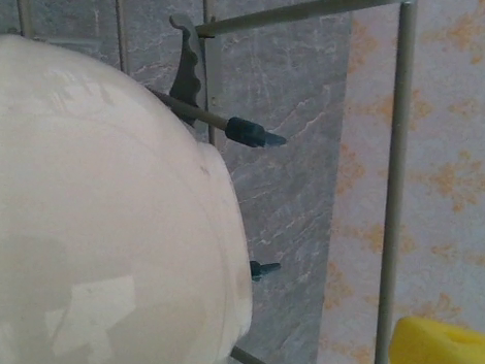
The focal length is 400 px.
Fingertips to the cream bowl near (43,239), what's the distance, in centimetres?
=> About 4cm from the cream bowl near (43,239).
